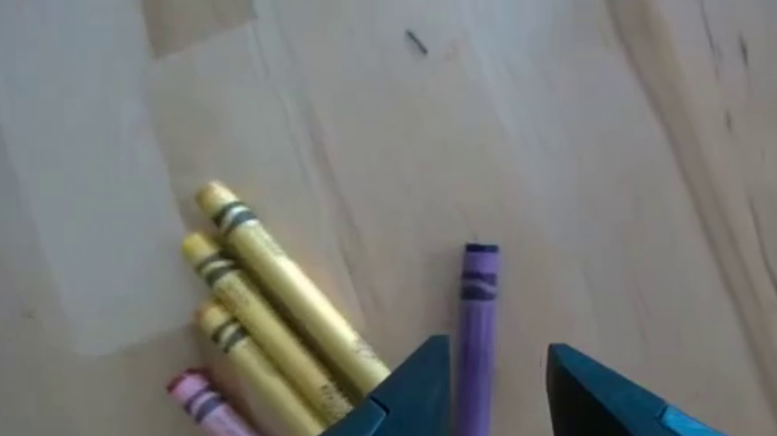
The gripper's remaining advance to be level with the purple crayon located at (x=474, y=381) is 0.7 centimeters.
